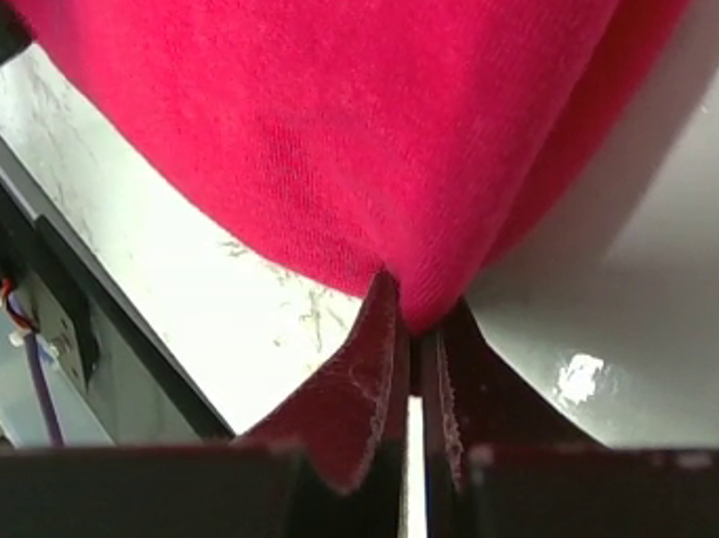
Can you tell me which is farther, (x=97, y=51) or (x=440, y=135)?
(x=97, y=51)

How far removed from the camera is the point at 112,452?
36 millimetres

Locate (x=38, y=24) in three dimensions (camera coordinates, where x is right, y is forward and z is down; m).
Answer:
(-0.074, 0.191, -0.057)

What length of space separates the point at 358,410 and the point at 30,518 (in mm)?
56

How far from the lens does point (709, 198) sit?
0.320 feet

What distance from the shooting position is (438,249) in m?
0.12

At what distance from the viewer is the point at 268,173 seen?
148mm

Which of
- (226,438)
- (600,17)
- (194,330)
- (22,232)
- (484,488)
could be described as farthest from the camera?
(22,232)

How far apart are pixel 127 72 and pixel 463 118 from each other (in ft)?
0.30

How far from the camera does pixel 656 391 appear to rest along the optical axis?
121mm

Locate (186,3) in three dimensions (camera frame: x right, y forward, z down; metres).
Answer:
(-0.031, 0.145, -0.047)

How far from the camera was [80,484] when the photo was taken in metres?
0.04

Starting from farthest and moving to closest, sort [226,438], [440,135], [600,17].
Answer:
[226,438] → [440,135] → [600,17]

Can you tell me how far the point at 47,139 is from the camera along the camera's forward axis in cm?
32.2

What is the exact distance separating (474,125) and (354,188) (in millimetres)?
33

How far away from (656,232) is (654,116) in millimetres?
17

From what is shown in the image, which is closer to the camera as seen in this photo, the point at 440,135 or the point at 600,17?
the point at 600,17

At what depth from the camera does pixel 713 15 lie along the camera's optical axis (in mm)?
85

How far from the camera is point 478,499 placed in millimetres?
34

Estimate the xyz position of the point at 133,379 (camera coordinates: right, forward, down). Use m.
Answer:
(-0.095, 0.366, 0.046)

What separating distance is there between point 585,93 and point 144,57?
0.318 ft

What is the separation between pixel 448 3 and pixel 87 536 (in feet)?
0.26

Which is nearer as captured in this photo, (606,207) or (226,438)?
(606,207)
